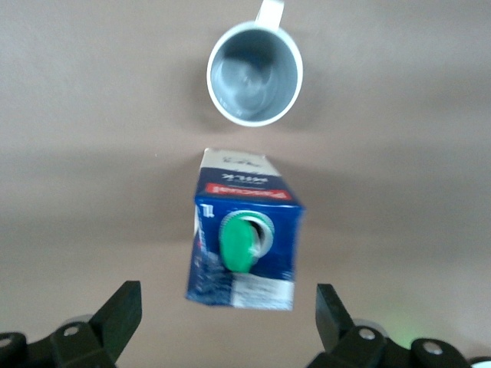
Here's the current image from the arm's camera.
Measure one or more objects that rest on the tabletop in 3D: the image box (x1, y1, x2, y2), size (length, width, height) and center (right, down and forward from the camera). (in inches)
blue milk carton: [186, 149, 304, 310], [2.9, 2.7, 8.0], [-0.3, 0.7, 10.9] in

